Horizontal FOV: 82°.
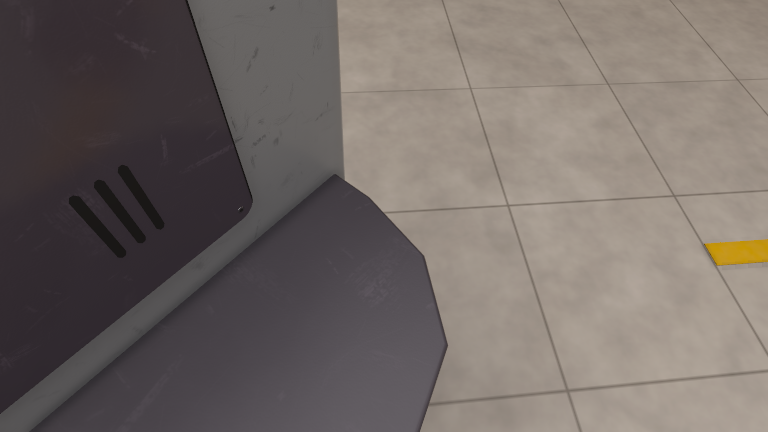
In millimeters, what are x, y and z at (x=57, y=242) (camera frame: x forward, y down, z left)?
(136, 8, 100)

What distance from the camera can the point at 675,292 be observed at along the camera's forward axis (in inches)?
52.75

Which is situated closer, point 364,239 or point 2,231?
point 2,231

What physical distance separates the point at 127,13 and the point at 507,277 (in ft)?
4.351

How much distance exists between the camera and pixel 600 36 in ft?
6.874

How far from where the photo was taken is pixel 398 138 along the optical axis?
1657 mm

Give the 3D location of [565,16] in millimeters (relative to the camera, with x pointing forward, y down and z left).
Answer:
(2180, -977, -889)

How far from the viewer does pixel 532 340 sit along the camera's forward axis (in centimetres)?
123.5

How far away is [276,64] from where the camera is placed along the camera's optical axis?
0.559 feet

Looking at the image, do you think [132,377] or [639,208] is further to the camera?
[639,208]

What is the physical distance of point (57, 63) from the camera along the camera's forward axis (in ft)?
0.358

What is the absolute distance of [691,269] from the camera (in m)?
1.388

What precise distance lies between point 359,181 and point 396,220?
20.2 cm

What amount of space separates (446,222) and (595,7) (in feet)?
5.198

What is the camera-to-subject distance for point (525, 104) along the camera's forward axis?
1.797 m

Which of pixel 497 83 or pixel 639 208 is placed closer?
pixel 639 208

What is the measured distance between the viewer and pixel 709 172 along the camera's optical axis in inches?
64.06

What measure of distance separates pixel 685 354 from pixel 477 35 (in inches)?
60.01

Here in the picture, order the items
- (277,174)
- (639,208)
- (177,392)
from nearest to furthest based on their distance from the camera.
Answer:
(177,392), (277,174), (639,208)

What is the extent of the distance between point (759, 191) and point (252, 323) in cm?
197.0

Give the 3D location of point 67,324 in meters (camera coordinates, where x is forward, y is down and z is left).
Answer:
(0.158, 0.038, 0.112)

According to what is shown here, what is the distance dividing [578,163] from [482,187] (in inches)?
15.34

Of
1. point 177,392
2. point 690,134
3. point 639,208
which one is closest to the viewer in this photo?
point 177,392
